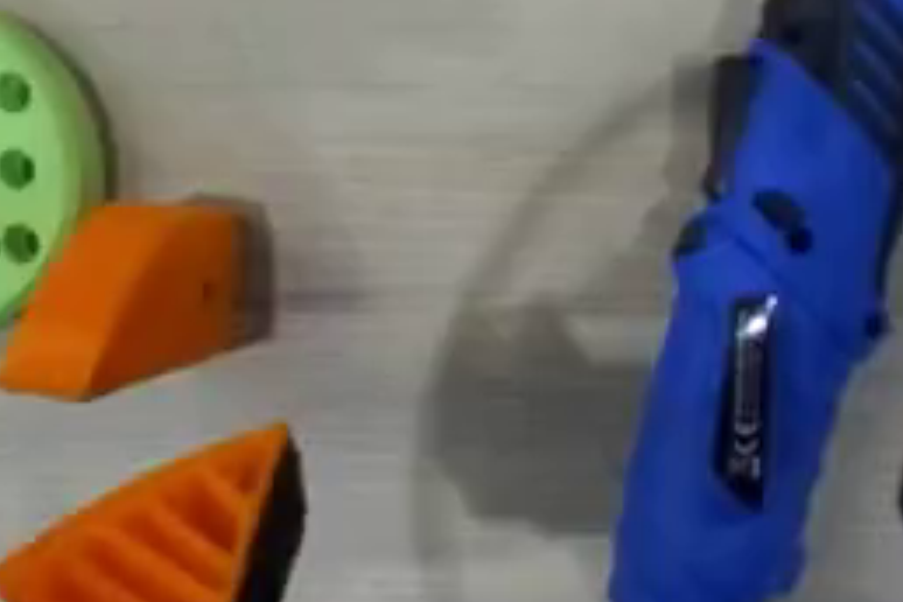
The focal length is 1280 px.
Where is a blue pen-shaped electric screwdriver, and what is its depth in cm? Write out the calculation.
Pixel: (827, 96)
Edges: (674, 264), (885, 317)
Apparent span = √((885 − 674)² + (317 − 264)²) = 218 px
Actual span ≈ 5.2 cm
Depth = focal length × actual span / apparent span = 1280 × 5.2 / 218 = 30.5 cm
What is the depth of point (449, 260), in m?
0.346
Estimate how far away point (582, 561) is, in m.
0.356
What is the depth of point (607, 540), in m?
0.355
